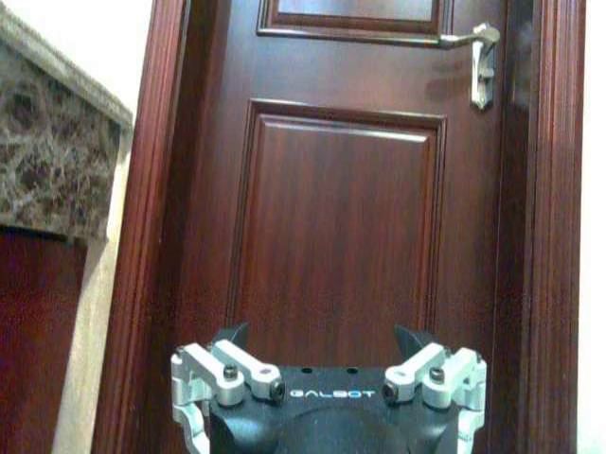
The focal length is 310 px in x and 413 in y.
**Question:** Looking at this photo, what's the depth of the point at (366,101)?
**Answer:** roughly 68.4 centimeters

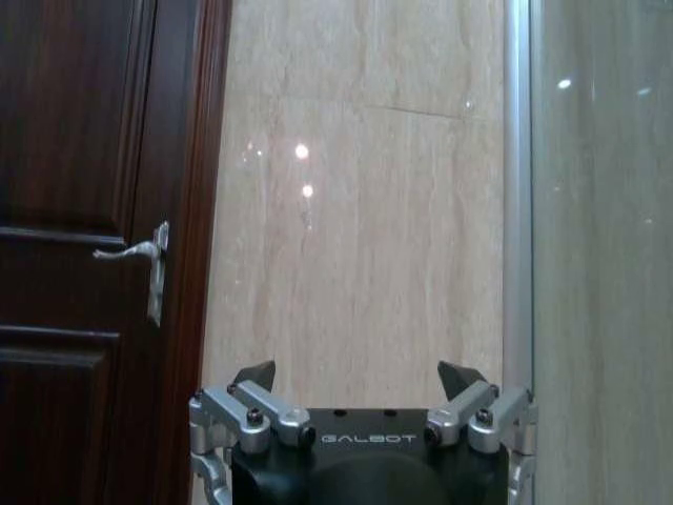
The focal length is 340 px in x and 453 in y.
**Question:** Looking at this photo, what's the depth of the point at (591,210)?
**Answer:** roughly 61.7 centimeters

